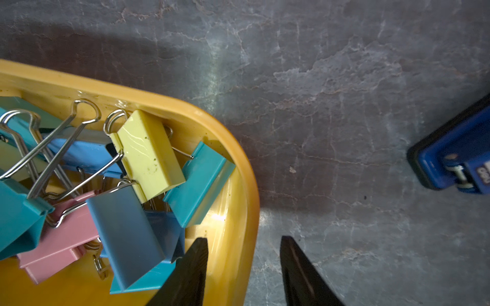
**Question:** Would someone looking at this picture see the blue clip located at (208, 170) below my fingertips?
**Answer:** no

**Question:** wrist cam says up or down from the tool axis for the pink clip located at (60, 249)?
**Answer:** down

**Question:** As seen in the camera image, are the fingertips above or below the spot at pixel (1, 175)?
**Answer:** below

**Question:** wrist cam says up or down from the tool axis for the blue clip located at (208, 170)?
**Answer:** up

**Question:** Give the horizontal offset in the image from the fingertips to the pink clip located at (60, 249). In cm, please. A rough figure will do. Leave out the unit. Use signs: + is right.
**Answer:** -12

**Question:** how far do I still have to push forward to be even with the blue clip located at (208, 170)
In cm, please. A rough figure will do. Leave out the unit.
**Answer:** 4

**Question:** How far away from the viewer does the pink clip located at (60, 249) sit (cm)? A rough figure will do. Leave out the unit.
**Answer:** 12

